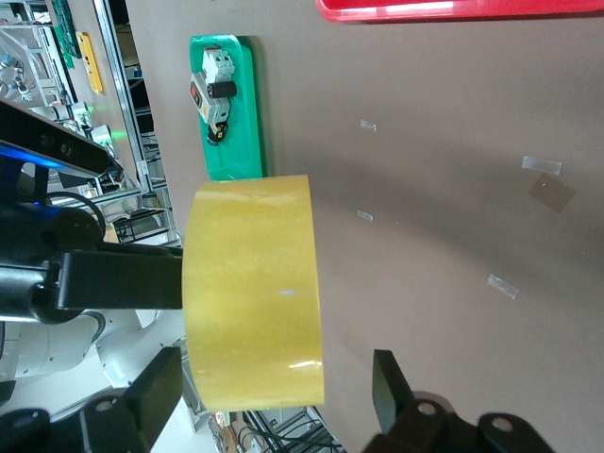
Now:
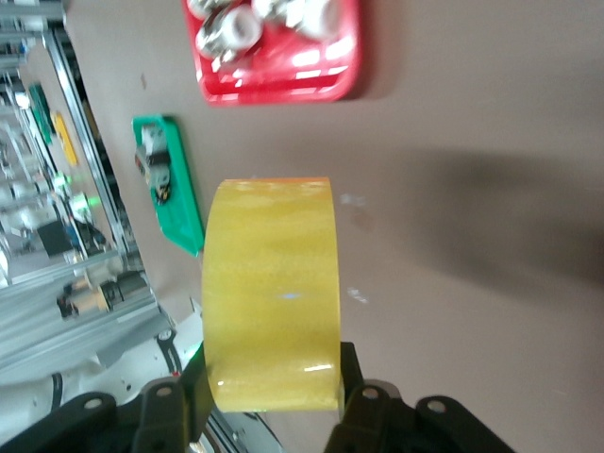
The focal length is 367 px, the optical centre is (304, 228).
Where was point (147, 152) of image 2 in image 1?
[208, 80]
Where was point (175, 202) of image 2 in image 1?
[230, 143]
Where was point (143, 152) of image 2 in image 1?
[202, 80]
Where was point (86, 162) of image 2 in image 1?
[114, 91]
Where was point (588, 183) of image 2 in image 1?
out of view
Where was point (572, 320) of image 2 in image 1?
out of view
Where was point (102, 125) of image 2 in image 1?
[142, 49]
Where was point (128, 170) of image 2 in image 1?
[170, 102]
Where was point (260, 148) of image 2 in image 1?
[384, 85]
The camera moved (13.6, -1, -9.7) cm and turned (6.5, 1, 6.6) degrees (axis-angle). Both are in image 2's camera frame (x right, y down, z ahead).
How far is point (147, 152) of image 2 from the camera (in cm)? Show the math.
Same point in image 1: (208, 80)
Lens distortion: small
Without the rotation = (208, 80) rotated by (-6.5, -1, -6.6) degrees = (191, 138)
Disparity in x = 191 - 147 = 44 px
Pixels from centre = 191 - 304 = -113 px
Depth = (focal length * move right - pixels from centre * move ahead) / disparity = (367 * 13.6 - (-113) * (-9.7)) / 44 = (4991.2 - 1096.1) / 44 = 3895.1 / 44 = 88.5 cm
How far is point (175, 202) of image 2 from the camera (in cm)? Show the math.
Same point in image 1: (230, 143)
Lens distortion: small
Without the rotation = (230, 143) rotated by (-6.5, -1, -6.6) degrees = (218, 195)
Disparity in x = 218 - 175 = 43 px
Pixels from centre = 218 - 304 = -86 px
Depth = (focal length * move right - pixels from centre * move ahead) / disparity = (367 * 13.6 - (-86) * (-9.7)) / 43 = (4991.2 - 834.2) / 43 = 4157 / 43 = 96.7 cm
